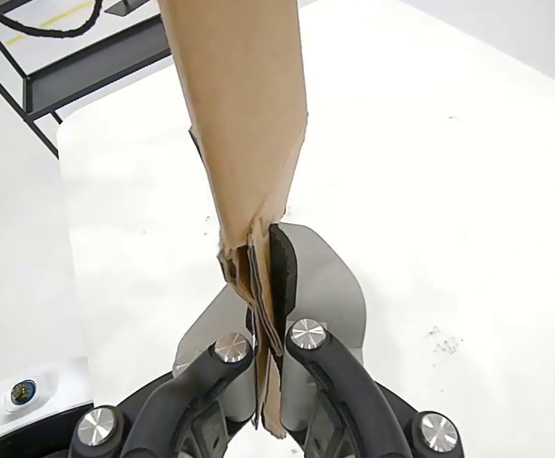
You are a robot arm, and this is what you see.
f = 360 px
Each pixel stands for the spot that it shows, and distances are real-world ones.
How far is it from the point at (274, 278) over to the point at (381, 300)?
The distance is about 219 mm.
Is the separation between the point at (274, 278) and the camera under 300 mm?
yes
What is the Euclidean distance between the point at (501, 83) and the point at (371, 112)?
Estimated: 164 mm.
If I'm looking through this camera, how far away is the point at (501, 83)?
Around 426 mm.
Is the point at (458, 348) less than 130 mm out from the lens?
no
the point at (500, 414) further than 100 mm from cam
yes
